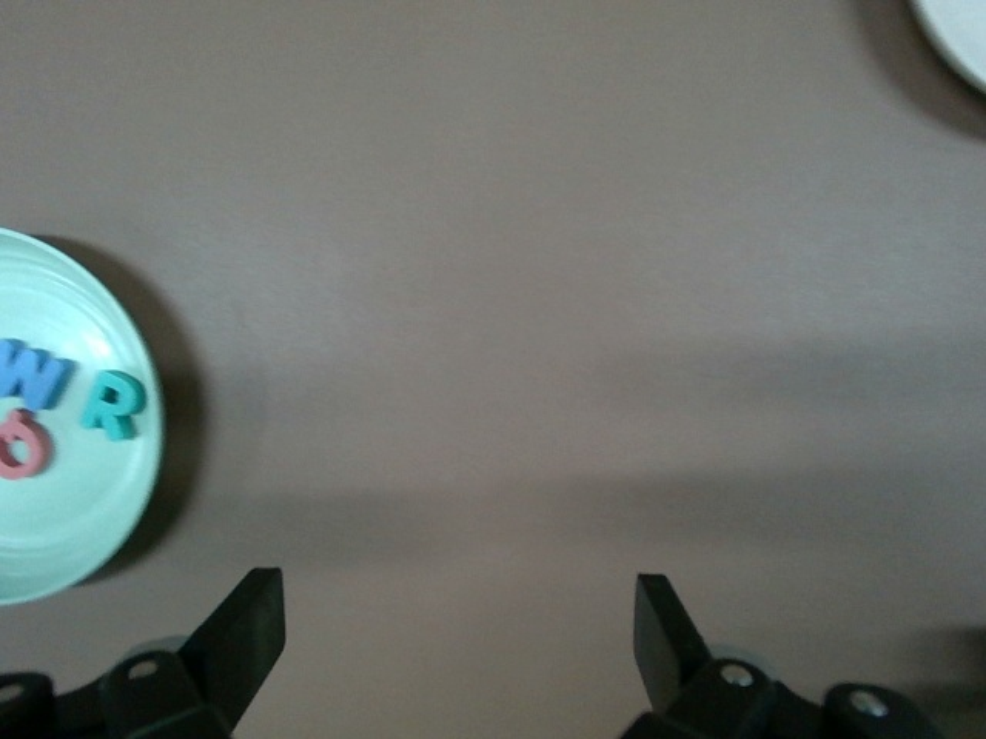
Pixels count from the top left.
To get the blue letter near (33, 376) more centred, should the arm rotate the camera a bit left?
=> yes
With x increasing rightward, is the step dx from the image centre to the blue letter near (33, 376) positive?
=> no
